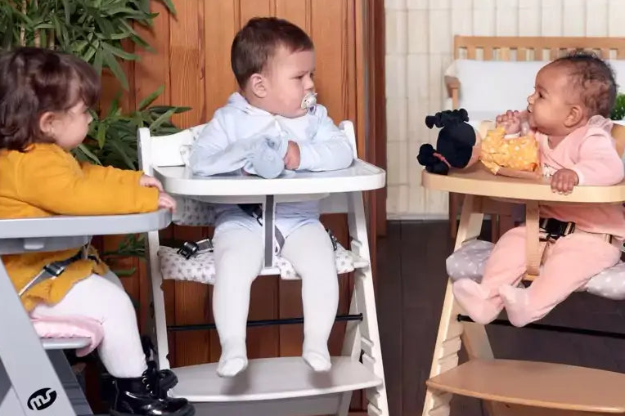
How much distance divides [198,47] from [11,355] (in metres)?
1.08

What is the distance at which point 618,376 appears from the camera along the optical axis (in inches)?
99.8

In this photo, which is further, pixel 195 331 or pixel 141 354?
pixel 195 331

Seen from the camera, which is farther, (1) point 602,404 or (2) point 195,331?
(2) point 195,331

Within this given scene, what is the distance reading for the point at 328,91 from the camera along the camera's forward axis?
2.95 metres

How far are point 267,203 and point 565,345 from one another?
1870 mm

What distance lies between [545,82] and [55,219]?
1099 millimetres

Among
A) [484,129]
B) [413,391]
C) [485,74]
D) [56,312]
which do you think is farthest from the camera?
[485,74]

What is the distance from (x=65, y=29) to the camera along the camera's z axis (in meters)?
2.76

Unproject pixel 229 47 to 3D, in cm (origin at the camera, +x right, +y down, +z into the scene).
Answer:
(-20, -38, 294)

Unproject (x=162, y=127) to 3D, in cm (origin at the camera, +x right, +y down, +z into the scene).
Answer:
(-35, -19, 287)

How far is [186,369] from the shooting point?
2.60 meters

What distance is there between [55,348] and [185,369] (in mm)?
477

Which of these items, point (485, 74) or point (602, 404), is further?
point (485, 74)

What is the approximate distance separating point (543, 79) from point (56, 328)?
113cm

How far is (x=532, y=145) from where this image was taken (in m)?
2.45

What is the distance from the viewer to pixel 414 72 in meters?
6.46

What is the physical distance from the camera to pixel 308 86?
2.61 m

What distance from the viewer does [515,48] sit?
6.40 metres

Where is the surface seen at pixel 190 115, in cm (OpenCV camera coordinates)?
(-29, -22, 296)

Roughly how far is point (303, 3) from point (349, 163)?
563mm

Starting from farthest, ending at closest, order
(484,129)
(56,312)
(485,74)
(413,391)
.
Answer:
(485,74) → (413,391) → (484,129) → (56,312)

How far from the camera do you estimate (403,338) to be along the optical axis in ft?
13.8
